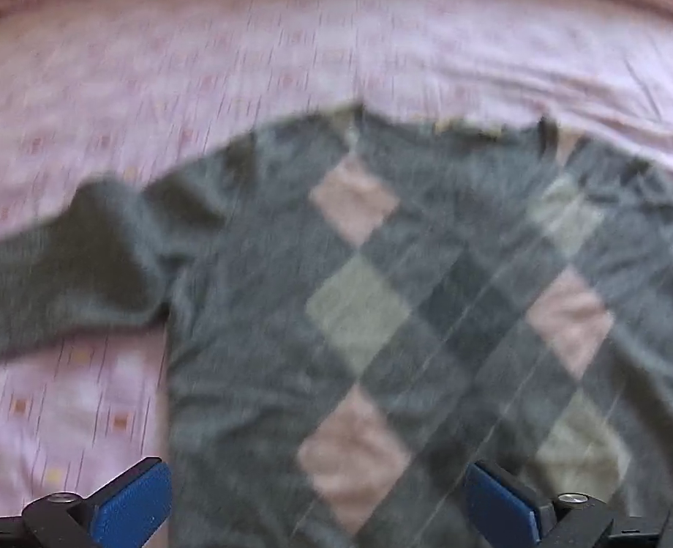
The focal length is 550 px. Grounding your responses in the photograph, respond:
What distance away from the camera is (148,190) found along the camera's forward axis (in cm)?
43.4

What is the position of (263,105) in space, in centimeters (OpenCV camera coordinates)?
(-6.7, -16.0, 49.8)

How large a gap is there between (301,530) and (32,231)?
327mm

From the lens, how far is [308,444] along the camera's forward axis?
320 mm

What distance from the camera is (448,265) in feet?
1.273

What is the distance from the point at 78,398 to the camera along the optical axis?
0.342 meters

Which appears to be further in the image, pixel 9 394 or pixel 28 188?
pixel 28 188

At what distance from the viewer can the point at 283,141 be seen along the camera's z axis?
45.8cm

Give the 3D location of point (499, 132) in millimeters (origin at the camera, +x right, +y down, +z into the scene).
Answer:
(146, -130, 471)

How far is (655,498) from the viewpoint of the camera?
0.291 meters

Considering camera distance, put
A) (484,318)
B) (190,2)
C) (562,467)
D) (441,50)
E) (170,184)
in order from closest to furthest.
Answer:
(562,467)
(484,318)
(170,184)
(441,50)
(190,2)

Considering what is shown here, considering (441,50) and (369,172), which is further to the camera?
(441,50)

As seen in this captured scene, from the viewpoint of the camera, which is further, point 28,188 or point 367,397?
point 28,188

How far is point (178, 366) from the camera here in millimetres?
347

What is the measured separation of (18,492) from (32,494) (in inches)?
0.46

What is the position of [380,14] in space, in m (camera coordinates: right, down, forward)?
(0.052, -0.307, 0.594)

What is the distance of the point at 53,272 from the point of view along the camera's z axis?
0.390 m

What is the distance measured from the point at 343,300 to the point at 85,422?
19.5 cm

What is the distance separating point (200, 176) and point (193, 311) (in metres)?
0.126

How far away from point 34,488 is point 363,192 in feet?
1.064

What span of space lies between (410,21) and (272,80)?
189 mm

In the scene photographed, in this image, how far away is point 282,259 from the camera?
39.2 centimetres

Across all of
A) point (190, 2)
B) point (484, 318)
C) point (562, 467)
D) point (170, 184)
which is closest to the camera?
point (562, 467)
